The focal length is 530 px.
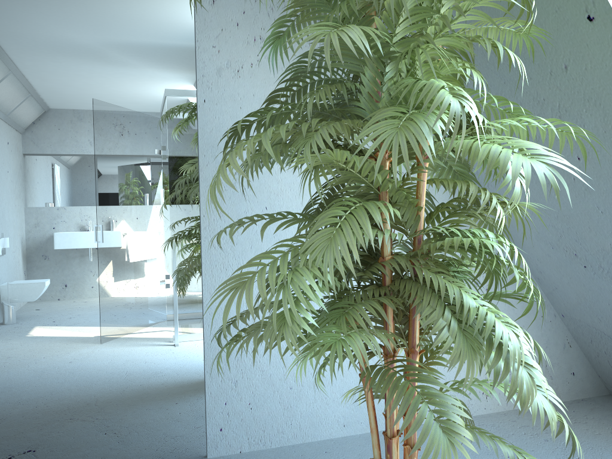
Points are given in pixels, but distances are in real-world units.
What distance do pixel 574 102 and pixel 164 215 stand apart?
1624mm

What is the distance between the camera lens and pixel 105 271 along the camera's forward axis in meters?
2.17

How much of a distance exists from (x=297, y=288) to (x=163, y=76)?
1.51m

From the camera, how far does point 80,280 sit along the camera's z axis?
7.03 feet

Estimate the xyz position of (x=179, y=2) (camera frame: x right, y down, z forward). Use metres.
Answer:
(-0.53, -0.96, 2.24)

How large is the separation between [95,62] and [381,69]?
1.38 metres

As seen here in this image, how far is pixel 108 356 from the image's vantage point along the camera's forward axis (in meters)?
2.18

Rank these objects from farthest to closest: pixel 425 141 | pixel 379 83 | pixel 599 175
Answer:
pixel 599 175, pixel 379 83, pixel 425 141

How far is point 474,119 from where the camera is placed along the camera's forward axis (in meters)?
0.90

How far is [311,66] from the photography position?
1674mm

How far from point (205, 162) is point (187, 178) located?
105 millimetres

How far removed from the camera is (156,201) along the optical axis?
2226mm

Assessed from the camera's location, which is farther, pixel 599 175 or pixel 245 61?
pixel 245 61

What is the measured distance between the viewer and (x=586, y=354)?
289cm

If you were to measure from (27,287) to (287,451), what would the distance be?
1.29 meters

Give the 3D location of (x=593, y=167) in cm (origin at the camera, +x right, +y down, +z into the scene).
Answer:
(106, -23, 195)

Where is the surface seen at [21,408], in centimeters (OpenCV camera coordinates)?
(-112, 70, 209)

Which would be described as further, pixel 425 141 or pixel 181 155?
pixel 181 155

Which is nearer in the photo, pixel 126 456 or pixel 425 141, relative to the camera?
pixel 425 141

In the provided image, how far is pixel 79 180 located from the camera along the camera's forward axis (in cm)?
213

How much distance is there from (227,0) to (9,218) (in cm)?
126

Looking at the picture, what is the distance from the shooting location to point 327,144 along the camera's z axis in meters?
1.29

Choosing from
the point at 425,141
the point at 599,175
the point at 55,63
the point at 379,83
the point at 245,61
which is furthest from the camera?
the point at 245,61
